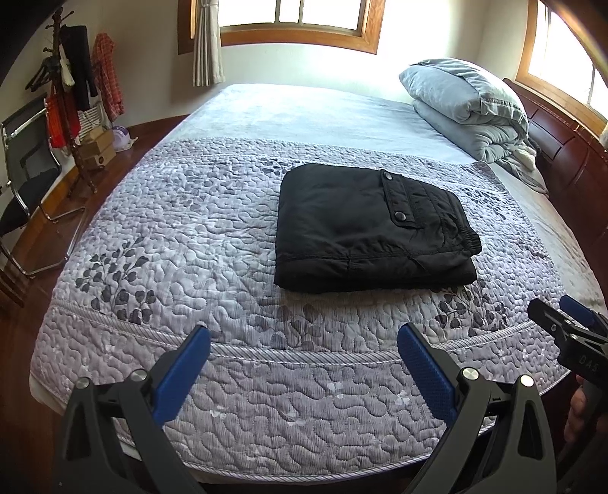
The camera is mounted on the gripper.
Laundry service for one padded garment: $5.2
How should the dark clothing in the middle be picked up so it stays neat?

Support it from underneath on both sides and lift it level so it doesn't unfold.

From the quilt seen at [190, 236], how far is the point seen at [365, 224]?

28.4 cm

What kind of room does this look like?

It looks like a bedroom with wood-framed windows and a dark wooden floor.

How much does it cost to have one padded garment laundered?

It costs $5.2 to have one padded garment laundered.

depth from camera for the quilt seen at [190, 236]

36.5 cm

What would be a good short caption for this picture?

Folded black garment on a bed

